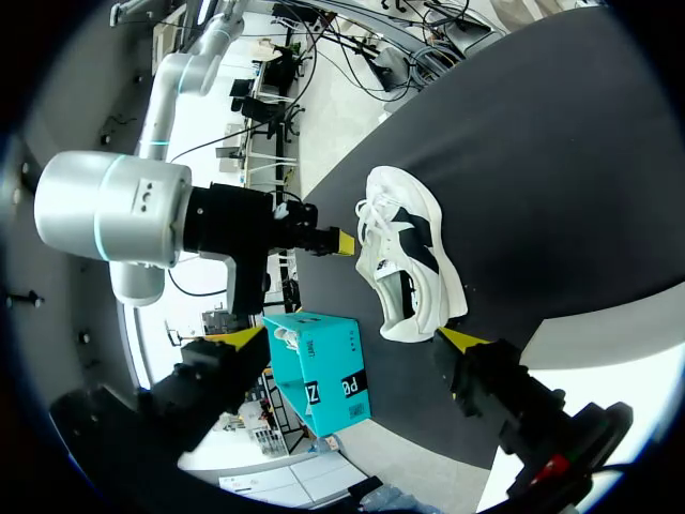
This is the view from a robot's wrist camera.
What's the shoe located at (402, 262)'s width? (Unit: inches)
5.2
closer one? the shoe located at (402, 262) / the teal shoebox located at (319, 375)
shoe
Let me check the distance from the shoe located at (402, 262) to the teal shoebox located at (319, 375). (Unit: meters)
0.334
